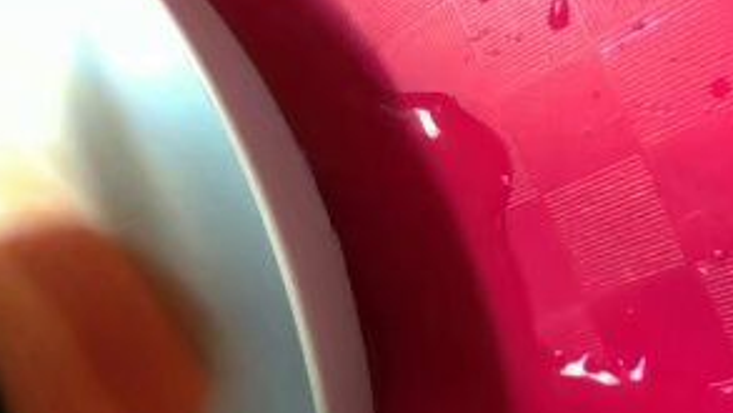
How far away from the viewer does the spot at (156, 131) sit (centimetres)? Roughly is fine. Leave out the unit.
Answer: 12
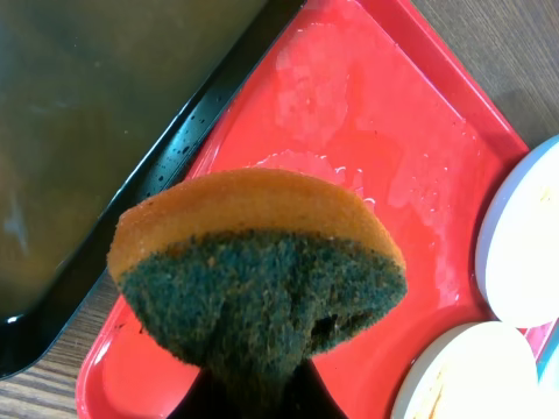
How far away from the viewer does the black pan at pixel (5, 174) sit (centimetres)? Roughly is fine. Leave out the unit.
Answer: 15
